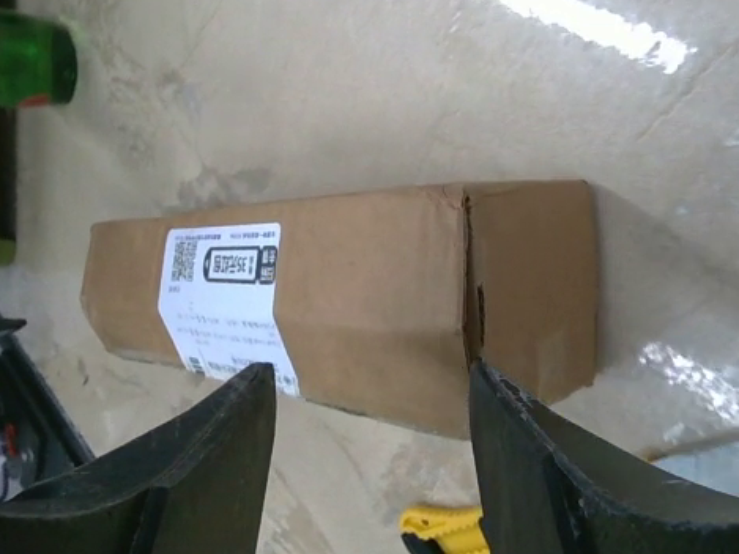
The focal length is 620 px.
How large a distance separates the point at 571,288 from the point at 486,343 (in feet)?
0.171

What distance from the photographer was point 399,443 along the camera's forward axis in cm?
29.0

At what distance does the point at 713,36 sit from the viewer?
0.183 meters

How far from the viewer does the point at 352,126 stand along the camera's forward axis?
0.936 ft

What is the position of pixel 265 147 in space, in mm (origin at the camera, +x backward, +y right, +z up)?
(-328, -55, 68)

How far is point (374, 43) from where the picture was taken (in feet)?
0.886

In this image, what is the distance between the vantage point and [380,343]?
0.175 meters

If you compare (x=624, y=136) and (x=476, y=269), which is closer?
(x=476, y=269)

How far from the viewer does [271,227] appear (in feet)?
0.694

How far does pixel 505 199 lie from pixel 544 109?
0.070 m

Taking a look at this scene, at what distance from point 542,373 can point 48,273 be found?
20.06 inches

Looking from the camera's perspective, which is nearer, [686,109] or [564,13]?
[686,109]

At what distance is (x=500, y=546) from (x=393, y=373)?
0.072 m

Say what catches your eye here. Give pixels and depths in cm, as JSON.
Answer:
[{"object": "white label", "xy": [224, 291], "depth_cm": 22.6}, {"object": "box", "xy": [363, 299], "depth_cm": 17.8}, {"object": "knife", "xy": [449, 539], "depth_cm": 27.0}]

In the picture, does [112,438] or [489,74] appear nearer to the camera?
[489,74]

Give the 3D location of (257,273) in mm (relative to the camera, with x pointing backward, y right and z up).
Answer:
(-214, -38, 1)

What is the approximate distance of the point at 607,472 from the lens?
8.0 centimetres

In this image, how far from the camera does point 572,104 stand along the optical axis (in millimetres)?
214
